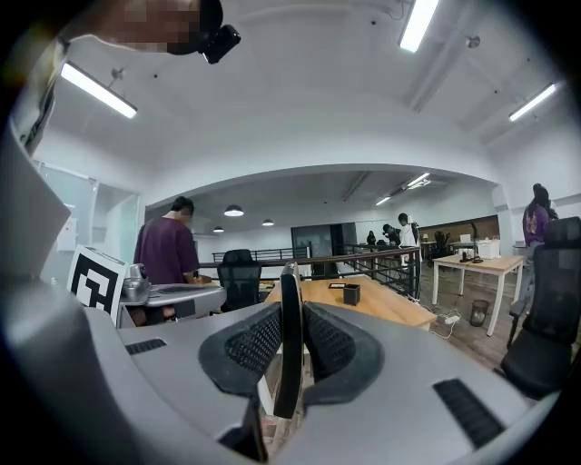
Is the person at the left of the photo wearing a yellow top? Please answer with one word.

No

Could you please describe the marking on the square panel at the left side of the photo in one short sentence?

It has a blocky black-and-white pattern, like a fiducial marker.

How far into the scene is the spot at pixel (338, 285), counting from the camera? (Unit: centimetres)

126

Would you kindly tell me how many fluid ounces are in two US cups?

16 US fluid ounces

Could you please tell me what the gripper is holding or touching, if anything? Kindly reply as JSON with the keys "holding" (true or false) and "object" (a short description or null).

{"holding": true, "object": "thin, upright dark object"}

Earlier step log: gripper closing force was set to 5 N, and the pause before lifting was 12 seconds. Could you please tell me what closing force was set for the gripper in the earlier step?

5 N

